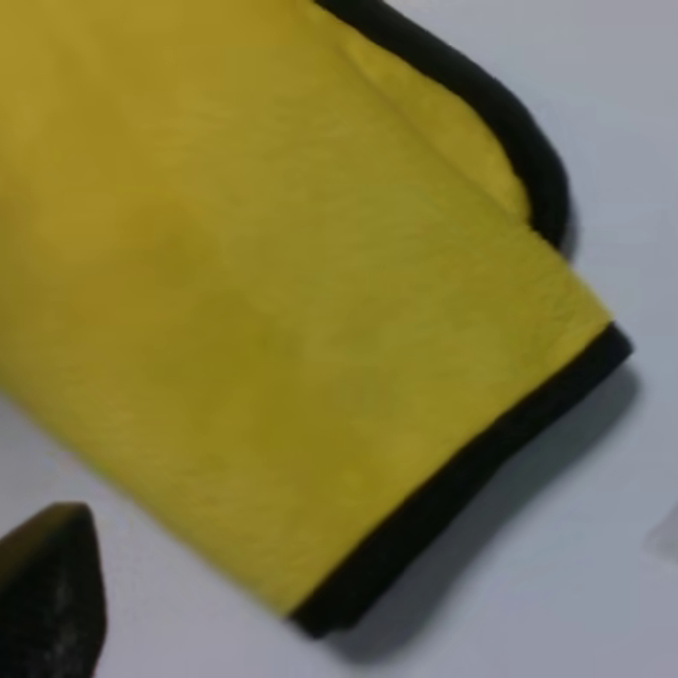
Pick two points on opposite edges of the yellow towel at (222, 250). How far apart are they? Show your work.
True span ≈ 13.7 cm
Edges: (55, 433), (421, 34)
Span in the image = √((421 - 55)² + (433 - 34)²) = 541 px
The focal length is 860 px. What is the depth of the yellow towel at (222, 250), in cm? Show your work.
Depth = focal length · true span / span in the image = 860 · 13.7 / 541 = 21.8 cm
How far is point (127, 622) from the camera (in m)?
0.223
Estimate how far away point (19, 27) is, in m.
0.223
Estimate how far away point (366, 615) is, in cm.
22.2
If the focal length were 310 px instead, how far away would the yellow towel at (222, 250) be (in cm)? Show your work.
Depth = focal length · true span / span in the image = 310 · 13.7 / 541 = 7.9 cm
